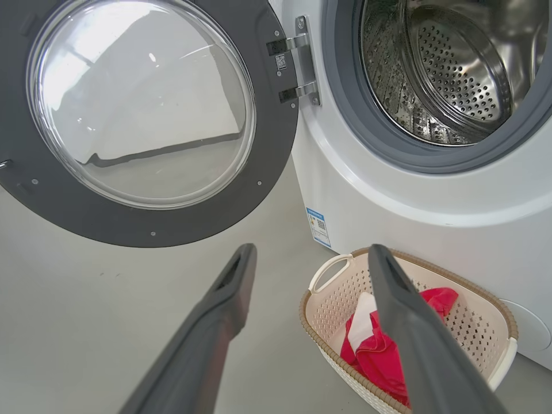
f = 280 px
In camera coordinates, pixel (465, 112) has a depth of 70.5 centimetres.
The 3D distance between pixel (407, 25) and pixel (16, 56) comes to 80.7 centimetres.
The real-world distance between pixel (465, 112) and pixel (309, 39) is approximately 48.0 centimetres.
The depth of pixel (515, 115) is 30.4 centimetres.
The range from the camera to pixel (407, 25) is 73.1 centimetres.
